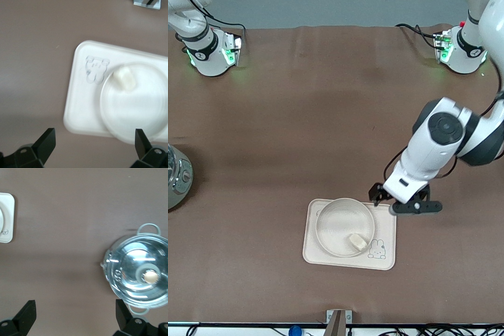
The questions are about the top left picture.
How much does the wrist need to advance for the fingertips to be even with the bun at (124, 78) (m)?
about 0.144 m
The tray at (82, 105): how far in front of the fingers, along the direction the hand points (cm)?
about 16.9 cm
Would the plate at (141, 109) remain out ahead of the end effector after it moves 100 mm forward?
yes
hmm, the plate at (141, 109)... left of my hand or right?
right
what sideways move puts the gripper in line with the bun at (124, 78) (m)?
right by 0.056 m
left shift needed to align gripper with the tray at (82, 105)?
yes
